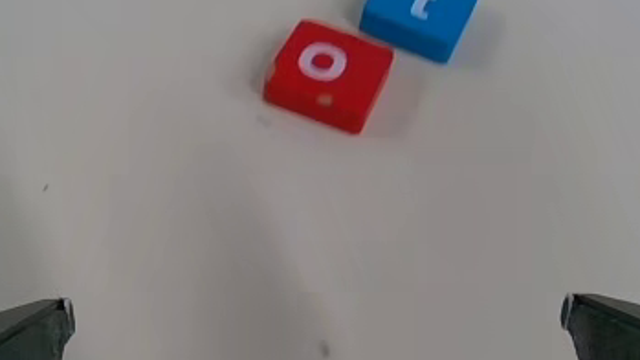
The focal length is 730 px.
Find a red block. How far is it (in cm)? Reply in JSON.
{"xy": [327, 78], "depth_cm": 21.2}
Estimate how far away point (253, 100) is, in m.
0.214
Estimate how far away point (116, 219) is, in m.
0.189
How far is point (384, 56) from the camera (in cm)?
21.8
